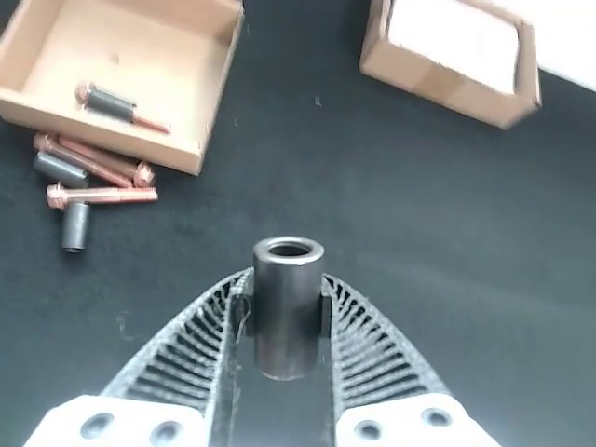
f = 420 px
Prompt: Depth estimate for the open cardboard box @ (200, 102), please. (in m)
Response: About 0.38 m.

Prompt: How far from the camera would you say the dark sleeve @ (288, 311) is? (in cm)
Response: About 12 cm.

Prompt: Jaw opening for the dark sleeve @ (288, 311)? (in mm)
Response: About 20 mm.

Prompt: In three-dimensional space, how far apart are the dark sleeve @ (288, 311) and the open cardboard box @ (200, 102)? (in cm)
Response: About 31 cm.

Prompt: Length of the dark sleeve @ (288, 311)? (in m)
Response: About 0.04 m.

